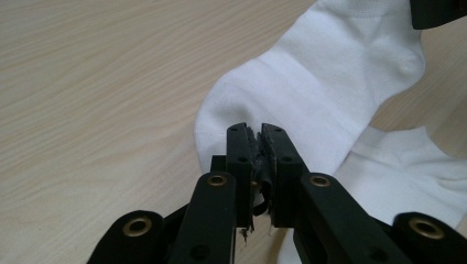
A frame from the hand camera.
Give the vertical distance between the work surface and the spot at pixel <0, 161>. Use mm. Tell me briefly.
The spot at pixel <0, 161> is 0 millimetres above the work surface.
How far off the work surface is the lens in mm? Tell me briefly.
The camera is 163 millimetres above the work surface.
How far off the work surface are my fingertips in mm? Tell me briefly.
To bring its tips level with the work surface, the hand must descend 65 millimetres.
